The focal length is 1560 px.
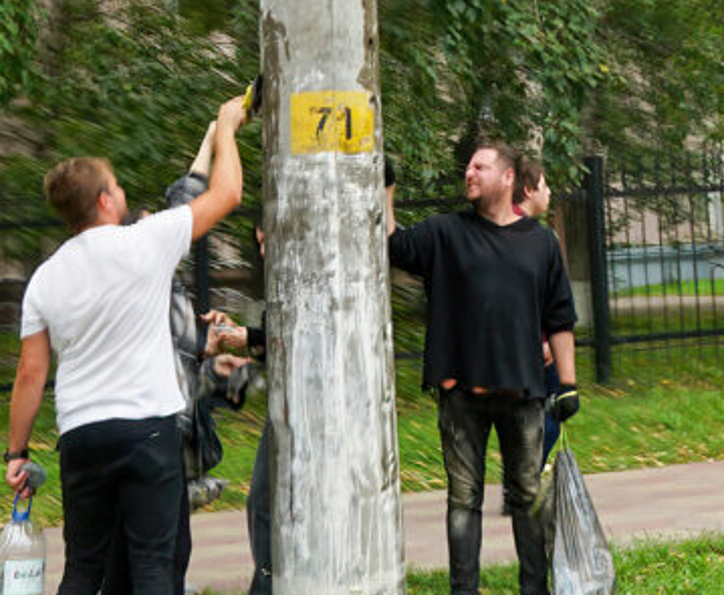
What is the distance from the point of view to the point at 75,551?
474 centimetres

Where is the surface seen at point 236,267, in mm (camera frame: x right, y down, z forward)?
(-1145, -276, 14247)

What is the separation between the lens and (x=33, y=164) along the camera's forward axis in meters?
13.8

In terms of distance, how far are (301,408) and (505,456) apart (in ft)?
3.82

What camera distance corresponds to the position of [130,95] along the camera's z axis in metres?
12.8

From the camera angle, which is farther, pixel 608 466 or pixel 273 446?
pixel 608 466

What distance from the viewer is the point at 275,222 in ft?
17.1

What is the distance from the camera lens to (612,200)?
1435cm

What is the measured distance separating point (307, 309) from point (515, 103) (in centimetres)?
919

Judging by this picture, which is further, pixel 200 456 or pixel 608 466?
pixel 608 466

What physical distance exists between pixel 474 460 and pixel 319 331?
1.09 metres

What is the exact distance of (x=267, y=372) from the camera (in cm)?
537

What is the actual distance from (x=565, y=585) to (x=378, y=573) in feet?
2.98

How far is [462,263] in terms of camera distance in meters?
5.79

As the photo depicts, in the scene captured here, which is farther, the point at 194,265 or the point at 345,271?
the point at 194,265

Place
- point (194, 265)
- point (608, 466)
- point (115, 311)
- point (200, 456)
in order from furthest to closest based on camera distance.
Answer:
point (194, 265) → point (608, 466) → point (200, 456) → point (115, 311)

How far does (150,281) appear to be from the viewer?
15.3ft

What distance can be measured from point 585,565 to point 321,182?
1.77 metres

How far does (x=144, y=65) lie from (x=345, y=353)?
8427mm

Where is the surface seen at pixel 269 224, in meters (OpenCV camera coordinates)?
(-0.31, -0.24, 5.25)

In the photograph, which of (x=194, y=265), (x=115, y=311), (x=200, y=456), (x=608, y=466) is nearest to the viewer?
(x=115, y=311)

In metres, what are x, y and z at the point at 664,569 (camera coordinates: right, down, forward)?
(1.33, 1.20, 6.83)

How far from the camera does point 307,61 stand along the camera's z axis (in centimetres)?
513
